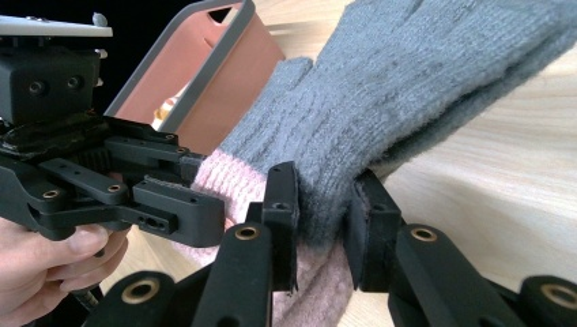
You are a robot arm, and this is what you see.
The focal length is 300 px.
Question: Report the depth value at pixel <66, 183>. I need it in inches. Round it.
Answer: 5 inches

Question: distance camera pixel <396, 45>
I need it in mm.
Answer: 97 millimeters

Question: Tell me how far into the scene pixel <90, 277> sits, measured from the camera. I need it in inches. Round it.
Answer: 7 inches

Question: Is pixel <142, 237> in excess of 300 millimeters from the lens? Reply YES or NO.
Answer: YES

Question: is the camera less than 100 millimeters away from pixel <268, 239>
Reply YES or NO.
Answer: YES

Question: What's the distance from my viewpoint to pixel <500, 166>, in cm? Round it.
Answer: 19 centimeters

